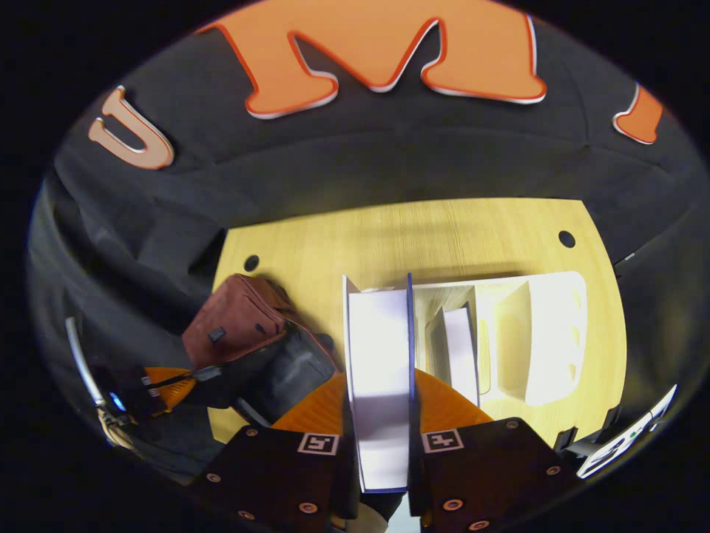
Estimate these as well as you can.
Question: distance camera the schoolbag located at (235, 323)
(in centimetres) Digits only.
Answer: 44.5

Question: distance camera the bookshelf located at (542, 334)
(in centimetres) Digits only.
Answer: 24.4

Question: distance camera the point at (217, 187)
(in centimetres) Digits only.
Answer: 44.7

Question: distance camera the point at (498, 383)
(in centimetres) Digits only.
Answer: 34.7

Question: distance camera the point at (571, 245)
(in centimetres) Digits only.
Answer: 42.7

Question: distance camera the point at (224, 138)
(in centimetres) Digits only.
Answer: 29.4

